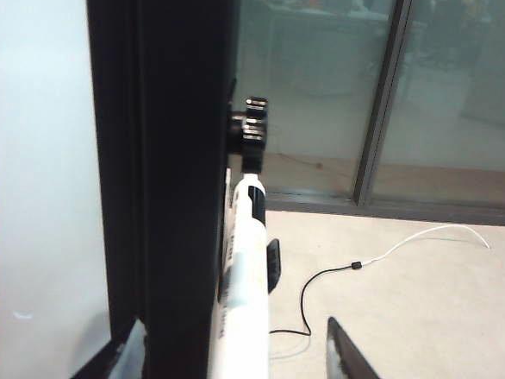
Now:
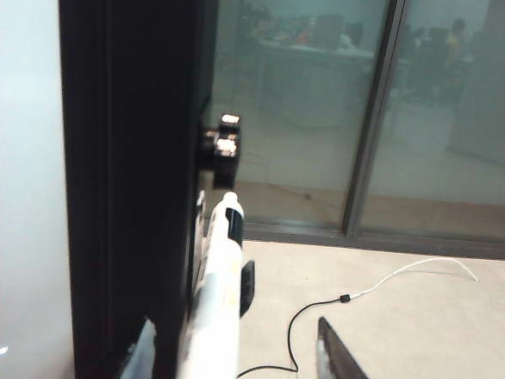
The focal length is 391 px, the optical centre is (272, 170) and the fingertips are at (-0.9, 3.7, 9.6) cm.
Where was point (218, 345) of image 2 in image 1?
[251, 323]
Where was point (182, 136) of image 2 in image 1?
[213, 126]
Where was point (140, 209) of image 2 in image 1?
[173, 196]
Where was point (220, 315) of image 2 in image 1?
[249, 293]
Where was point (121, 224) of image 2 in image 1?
[155, 210]
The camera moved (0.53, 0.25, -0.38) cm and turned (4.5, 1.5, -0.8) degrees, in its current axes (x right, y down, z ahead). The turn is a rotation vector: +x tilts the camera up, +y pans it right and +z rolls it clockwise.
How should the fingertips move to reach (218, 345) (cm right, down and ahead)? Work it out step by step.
Match in image 1: (251, 323)
Lens distortion: small
Without the rotation = (251, 323) rotated by (-4.5, -1.5, 0.8) degrees = (237, 360)
Disparity in x = 237 − 218 = 19 px
Pixels from centre = 237 − 272 = -35 px
Depth = (focal length × move right − pixels from centre × move ahead) ÷ disparity = (391 × 0.53 − (-35) × (-0.38)) ÷ 19 = (207.23 − 13.3) ÷ 19 = 193.93 ÷ 19 = 10.2 cm
Right of the camera = (x − centre x) × depth ÷ focal length = (218 − 272) × 10.2 ÷ 391 = -1.4 cm
Down from the camera = (y − centre y) × depth ÷ focal length = (345 − 170) × 10.2 ÷ 391 = 4.6 cm
From the fingertips = (right, down, depth) − fingertips = (-1.4, 4.6, 10.2) − (-0.9, 3.7, 9.6) = (-0.5, 0.9, 0.6) cm
Would the fingertips close on that exact spot? maybe
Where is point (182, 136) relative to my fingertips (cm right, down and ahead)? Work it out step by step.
Match in image 1: (213, 126)
Lens distortion: small
Without the rotation = (213, 126) rotated by (-4.5, -1.5, 0.8) degrees = (203, 156)
Disparity in x = 203 − 182 = 21 px
Pixels from centre = 203 − 272 = -69 px
Depth = (focal length × move right − pixels from centre × move ahead) ÷ disparity = (391 × 0.53 − (-69) × (-0.38)) ÷ 21 = (207.23 − 26.22) ÷ 21 = 181.01 ÷ 21 = 8.6 cm
Right of the camera = (x − centre x) × depth ÷ focal length = (182 − 272) × 8.6 ÷ 391 = -2.0 cm
Down from the camera = (y − centre y) × depth ÷ focal length = (136 − 170) × 8.6 ÷ 391 = -0.7 cm
From the fingertips = (right, down, depth) − fingertips = (-2.0, -0.7, 8.6) − (-0.9, 3.7, 9.6) = (-1.1, -4.4, -1.0) cm
Would the fingertips close on that exact spot? no
